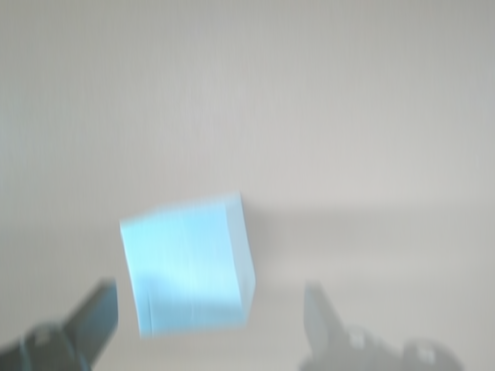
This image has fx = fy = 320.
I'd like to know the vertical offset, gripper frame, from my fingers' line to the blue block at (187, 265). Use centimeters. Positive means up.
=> 1.7
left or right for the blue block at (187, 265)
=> left
